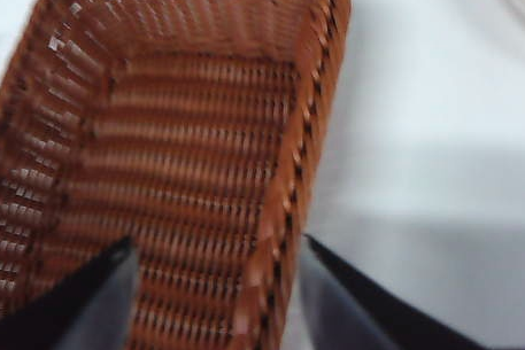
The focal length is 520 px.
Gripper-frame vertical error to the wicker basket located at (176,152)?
1.8 inches down
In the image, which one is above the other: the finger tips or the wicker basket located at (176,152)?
the wicker basket located at (176,152)
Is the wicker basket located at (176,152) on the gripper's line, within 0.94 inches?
no
